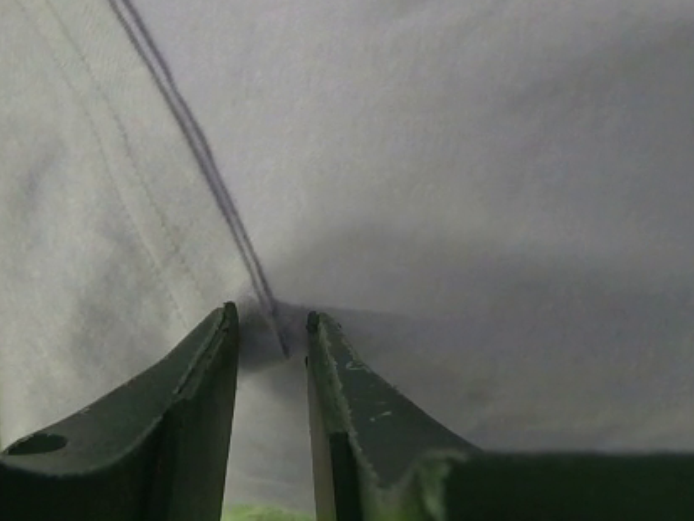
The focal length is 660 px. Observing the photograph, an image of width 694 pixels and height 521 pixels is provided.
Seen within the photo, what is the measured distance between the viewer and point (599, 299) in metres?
0.139

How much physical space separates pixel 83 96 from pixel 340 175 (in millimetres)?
63

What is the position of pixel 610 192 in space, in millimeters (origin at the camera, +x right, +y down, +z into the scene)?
(51, -13, 132)

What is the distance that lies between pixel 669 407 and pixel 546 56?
77 millimetres

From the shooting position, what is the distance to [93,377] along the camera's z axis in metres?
0.168

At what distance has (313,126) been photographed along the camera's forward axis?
140mm

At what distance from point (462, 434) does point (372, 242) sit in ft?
0.162

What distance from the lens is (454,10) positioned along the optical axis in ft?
0.419

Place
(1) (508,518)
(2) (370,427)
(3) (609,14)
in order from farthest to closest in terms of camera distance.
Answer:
1. (3) (609,14)
2. (2) (370,427)
3. (1) (508,518)

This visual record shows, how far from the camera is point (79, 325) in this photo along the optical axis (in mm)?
163

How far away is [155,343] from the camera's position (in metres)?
0.163

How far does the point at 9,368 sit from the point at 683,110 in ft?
0.558

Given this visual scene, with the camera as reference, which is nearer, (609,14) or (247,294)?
(609,14)

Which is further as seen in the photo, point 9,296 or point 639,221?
point 9,296

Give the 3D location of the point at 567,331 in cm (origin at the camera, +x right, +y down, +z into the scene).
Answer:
(4.6, 1.5, 14.2)

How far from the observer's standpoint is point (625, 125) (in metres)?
0.128

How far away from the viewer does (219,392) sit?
124 millimetres

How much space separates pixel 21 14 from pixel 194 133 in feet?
0.163

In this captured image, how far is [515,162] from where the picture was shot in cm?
13.4

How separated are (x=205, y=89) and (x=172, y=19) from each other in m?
0.017

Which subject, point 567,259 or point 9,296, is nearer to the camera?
point 567,259

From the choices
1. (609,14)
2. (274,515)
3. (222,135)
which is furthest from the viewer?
(274,515)

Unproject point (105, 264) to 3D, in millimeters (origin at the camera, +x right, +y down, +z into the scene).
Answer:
(-59, 1, 157)
